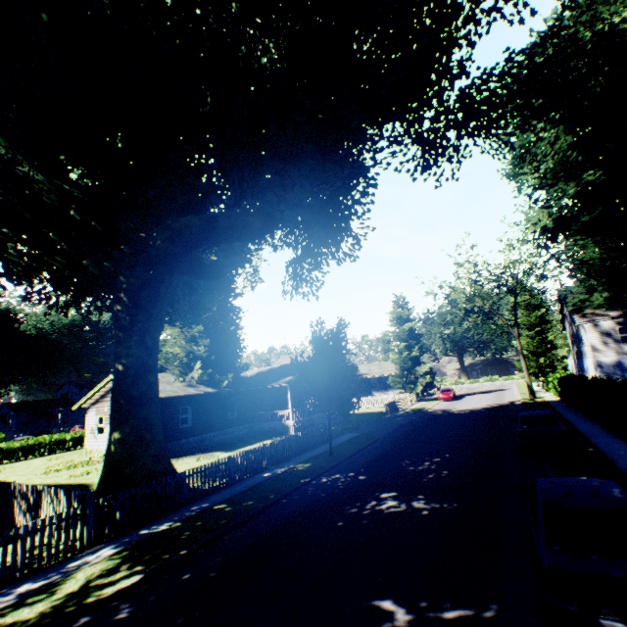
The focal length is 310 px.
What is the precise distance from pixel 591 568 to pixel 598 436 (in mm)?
14884

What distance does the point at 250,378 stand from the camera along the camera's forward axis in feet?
113

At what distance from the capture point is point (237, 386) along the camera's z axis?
29.6 m

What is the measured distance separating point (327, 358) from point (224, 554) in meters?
10.7

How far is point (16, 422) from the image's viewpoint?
5803cm

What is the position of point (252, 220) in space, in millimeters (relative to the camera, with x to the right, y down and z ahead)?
(-3108, -4700, 15914)

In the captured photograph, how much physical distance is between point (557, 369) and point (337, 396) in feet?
136

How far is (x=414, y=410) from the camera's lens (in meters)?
33.8

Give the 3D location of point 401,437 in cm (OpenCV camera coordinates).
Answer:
(584, 826, 2089)

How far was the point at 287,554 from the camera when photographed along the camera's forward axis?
7871mm

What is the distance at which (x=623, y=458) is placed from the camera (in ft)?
38.3

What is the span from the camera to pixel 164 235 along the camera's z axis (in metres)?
14.1

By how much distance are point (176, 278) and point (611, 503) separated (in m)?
23.9

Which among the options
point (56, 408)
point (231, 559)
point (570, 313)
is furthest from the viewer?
point (56, 408)

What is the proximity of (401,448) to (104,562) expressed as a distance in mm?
14284

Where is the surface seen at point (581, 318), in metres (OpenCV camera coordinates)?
(25.47, 0.51, 29.80)

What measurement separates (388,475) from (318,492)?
3.12 meters

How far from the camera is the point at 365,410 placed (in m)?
40.8

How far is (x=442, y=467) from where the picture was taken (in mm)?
13438

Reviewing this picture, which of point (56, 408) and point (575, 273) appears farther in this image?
point (56, 408)

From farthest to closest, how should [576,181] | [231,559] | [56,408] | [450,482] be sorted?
[56,408]
[576,181]
[450,482]
[231,559]

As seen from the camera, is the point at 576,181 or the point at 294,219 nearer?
the point at 294,219

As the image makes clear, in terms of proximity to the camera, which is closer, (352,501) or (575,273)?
(352,501)
